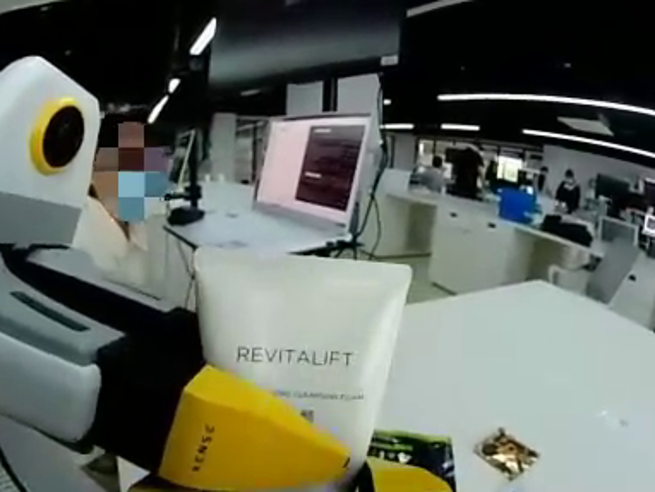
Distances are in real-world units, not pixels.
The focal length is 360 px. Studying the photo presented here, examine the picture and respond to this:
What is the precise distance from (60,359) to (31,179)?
68 millimetres

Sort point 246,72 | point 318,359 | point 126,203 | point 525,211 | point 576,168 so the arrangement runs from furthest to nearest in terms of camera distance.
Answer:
1. point 576,168
2. point 525,211
3. point 246,72
4. point 126,203
5. point 318,359

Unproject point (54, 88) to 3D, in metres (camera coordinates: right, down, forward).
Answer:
(-0.086, -0.057, 0.086)

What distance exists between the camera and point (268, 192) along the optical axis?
2.881 ft

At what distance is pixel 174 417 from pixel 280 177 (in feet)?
2.656

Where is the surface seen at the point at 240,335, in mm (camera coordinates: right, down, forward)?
(-23, 23, 91)

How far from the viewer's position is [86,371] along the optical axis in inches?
2.44

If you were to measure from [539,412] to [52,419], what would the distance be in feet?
1.706

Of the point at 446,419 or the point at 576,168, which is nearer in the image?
the point at 446,419

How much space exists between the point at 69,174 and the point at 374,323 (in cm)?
12.0

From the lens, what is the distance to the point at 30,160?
85 mm

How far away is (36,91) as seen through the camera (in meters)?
0.079

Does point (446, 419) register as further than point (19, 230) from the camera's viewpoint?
Yes

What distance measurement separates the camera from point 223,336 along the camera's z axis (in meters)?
0.089

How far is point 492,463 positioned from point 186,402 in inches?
14.70

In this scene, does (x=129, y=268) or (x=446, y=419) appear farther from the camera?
(x=129, y=268)

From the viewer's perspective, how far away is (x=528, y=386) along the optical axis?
0.456 meters

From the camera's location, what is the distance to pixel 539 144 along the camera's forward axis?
5164 mm

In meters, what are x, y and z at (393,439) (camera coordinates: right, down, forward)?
(0.075, 0.204, 0.346)

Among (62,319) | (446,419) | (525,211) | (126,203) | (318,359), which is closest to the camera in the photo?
(62,319)

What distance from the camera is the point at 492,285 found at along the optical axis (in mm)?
2568

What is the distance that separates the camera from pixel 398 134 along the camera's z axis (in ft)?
17.651

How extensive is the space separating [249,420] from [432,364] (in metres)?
0.496
